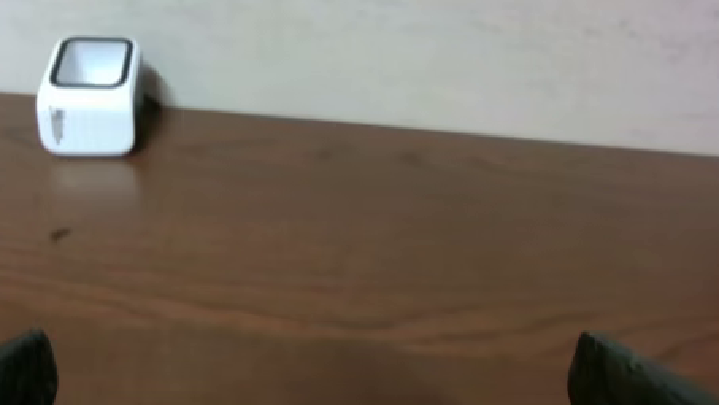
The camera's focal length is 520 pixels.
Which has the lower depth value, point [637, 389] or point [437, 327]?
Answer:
point [637, 389]
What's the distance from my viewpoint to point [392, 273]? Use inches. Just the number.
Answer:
15.3
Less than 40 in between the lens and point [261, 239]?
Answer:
yes
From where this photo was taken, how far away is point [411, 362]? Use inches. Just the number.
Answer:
12.5
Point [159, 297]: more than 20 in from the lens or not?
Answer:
no
